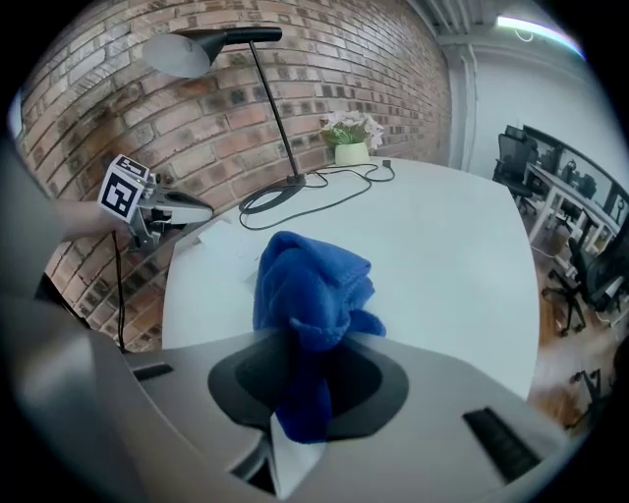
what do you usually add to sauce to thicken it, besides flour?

cornstarch

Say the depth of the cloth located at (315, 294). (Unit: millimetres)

90 mm

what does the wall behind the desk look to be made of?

brick

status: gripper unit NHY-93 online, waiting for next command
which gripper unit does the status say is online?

NHY-93

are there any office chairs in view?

Yes, there are dark office chairs over on the right.

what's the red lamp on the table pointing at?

The lamp is black and grey rather than red, and its head points off to the left.

